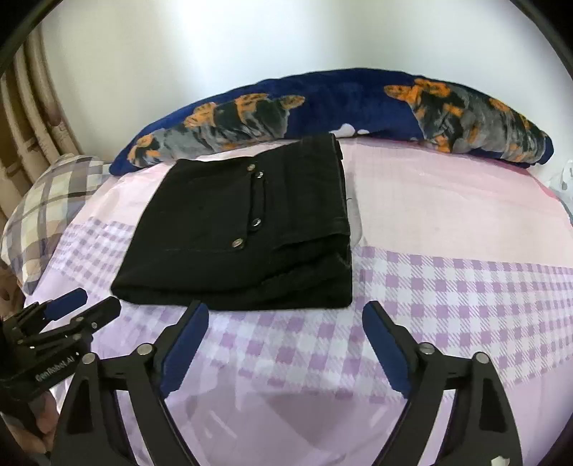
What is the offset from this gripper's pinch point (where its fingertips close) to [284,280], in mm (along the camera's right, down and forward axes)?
(0, -9, 31)

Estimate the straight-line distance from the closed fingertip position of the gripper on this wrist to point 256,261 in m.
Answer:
0.050

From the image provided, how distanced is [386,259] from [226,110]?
35.0 centimetres

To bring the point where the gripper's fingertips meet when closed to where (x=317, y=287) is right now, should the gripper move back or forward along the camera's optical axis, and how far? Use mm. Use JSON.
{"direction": "forward", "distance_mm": 34}

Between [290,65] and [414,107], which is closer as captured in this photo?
[414,107]

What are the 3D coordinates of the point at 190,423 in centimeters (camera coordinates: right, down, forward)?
(-7.5, 14.7, 12.4)

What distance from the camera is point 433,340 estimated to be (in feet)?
0.453

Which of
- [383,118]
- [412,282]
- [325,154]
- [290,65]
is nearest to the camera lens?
[412,282]

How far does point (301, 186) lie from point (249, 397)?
0.603 feet

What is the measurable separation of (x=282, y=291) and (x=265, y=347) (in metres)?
0.049

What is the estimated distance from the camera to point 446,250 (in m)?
0.187

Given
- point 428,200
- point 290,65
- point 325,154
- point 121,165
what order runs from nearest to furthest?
point 325,154, point 428,200, point 290,65, point 121,165

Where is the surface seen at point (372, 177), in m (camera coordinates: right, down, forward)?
(0.120, -0.087, 0.274)

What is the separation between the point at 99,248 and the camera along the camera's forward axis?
0.285 m

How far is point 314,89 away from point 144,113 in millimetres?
541

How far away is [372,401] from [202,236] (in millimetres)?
213

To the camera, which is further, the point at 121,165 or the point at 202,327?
the point at 121,165

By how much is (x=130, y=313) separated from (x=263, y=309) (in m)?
0.159

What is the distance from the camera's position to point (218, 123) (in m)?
0.351

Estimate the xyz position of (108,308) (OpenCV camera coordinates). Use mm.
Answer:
(-145, 55, 136)

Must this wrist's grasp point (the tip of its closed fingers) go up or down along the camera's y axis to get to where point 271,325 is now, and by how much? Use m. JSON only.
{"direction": "down", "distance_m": 0.032}

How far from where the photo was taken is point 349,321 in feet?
0.541

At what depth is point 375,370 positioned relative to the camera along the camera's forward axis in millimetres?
134

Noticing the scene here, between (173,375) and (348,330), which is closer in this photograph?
(173,375)

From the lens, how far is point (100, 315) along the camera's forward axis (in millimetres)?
124

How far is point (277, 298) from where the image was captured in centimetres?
17.3

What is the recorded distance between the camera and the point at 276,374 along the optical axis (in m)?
0.148
